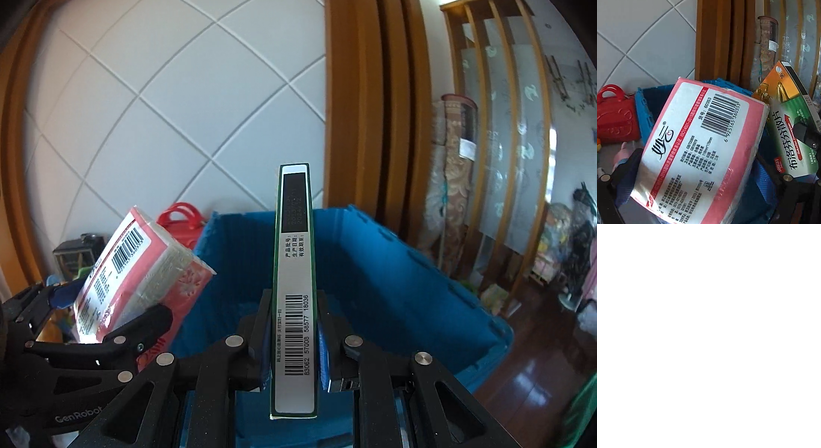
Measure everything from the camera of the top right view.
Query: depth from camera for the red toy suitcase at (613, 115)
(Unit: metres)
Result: Maybe 0.508 metres.
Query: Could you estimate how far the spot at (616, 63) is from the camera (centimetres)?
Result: Looks like 58.3 centimetres.
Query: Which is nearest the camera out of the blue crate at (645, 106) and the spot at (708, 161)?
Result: The spot at (708, 161) is closer to the camera.
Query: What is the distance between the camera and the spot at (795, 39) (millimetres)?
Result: About 1020 millimetres.
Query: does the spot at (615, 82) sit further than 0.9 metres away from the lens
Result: no
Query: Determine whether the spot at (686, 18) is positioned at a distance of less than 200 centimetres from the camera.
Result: yes
